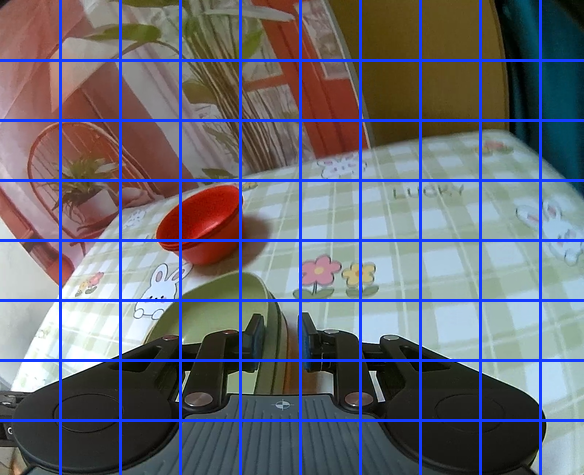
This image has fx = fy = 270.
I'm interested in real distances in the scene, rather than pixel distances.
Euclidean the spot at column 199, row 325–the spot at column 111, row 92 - 51.9cm
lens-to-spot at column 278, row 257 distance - 30.1cm
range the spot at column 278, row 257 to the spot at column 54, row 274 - 106.1cm
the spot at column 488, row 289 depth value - 17.8cm
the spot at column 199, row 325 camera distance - 21.1cm
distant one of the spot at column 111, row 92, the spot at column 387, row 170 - the spot at column 111, row 92
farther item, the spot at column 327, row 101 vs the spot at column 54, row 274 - the spot at column 54, row 274
